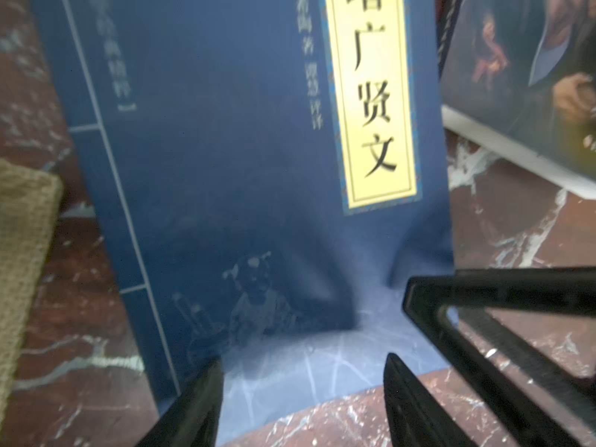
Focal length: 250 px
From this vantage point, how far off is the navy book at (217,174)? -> 0.087 meters.
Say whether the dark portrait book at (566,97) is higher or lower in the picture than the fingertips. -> The dark portrait book at (566,97) is higher in the picture.
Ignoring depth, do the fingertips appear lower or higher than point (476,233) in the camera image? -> The fingertips are lower in the camera image.
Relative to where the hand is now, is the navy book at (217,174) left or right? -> Left, I think.
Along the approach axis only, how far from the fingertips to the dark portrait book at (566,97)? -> About 0.074 meters.
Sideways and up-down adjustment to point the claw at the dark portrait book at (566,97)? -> Move 0.130 meters right and 0.084 meters up to align with the dark portrait book at (566,97).
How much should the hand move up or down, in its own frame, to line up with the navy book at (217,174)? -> A correction of 0.063 meters up.
